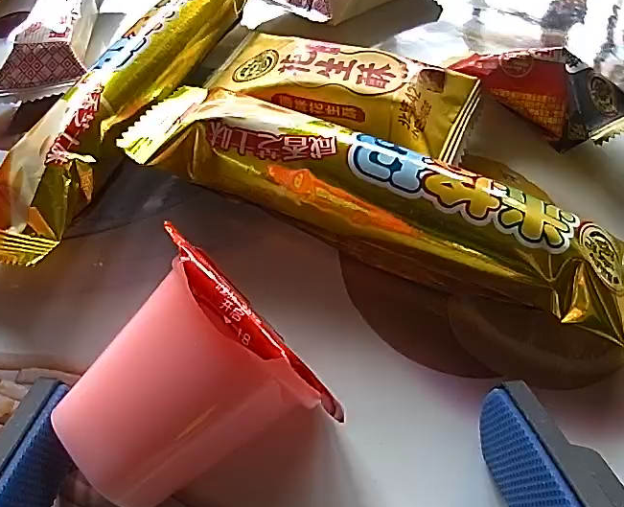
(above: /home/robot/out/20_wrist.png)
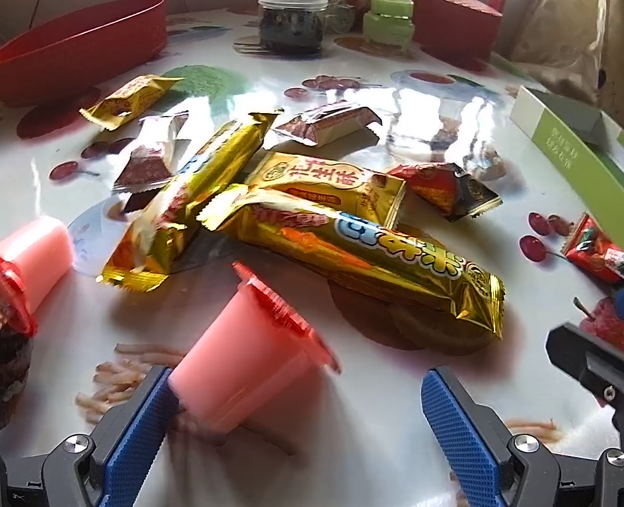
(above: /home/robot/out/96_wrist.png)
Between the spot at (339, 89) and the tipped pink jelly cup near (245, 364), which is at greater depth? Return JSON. {"value": "spot at (339, 89)"}
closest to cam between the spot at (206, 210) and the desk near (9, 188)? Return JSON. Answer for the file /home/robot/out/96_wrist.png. {"value": "spot at (206, 210)"}
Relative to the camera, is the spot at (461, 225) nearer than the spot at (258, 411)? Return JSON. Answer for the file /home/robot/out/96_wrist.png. {"value": false}
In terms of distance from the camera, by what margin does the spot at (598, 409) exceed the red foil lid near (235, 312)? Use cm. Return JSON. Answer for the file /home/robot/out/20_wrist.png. {"value_cm": 3.6}
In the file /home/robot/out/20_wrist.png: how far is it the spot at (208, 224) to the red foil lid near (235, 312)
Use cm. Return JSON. {"value_cm": 6.3}
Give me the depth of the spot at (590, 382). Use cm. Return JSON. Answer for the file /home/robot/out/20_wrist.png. {"value_cm": 12.8}
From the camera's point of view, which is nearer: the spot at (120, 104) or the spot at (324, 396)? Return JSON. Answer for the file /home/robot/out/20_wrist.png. {"value": "spot at (324, 396)"}
